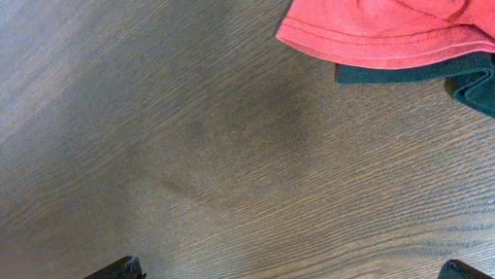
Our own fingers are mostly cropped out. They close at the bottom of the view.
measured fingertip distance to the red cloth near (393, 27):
17.8 centimetres
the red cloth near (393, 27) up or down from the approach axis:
up
